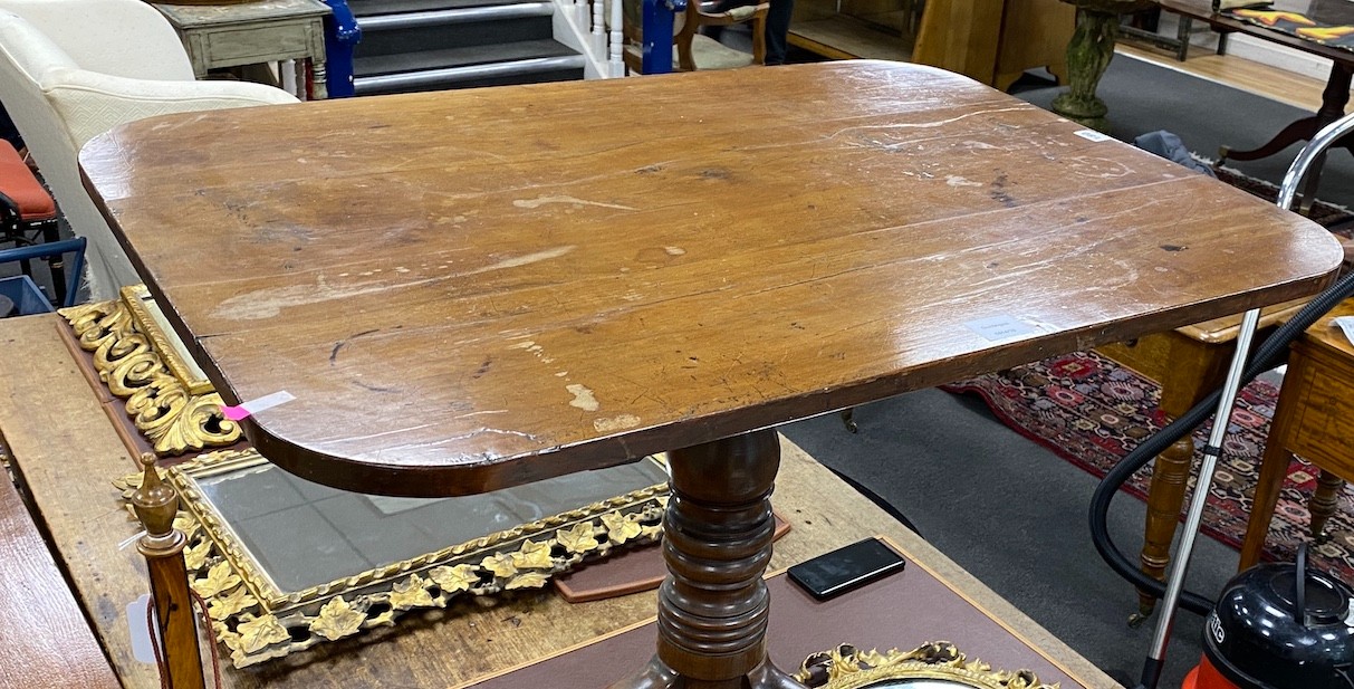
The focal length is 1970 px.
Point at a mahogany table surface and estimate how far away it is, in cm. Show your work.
Location: (659, 260)
Edge pixels: (146, 279), (1322, 231)
Apparent span = sqrt((1322 - 146)^2 + (279 - 231)^2) = 1177 px
Physical span ≈ 108.6 cm
Distance = focal length * physical span / apparent span = 1970 * 108.6 / 1177 = 181.8 cm
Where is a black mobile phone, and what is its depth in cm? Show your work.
Location: (846, 568)
Edge pixels: (789, 580), (901, 555)
Apparent span = sqrt((901 - 789)^2 + (580 - 555)^2) = 115 px
Physical span ≈ 13.7 cm
Distance = focal length * physical span / apparent span = 1970 * 13.7 / 115 = 234.7 cm
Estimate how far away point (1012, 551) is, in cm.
315.8
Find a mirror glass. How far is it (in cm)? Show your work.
Location: (378, 523)
Edge pixels: (236, 530), (666, 478)
Apparent span = sqrt((666 - 236)^2 + (530 - 478)^2) = 433 px
Physical span ≈ 52.9 cm
Distance = focal length * physical span / apparent span = 1970 * 52.9 / 433 = 240.7 cm
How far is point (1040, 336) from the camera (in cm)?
170.2
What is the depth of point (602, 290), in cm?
173.1
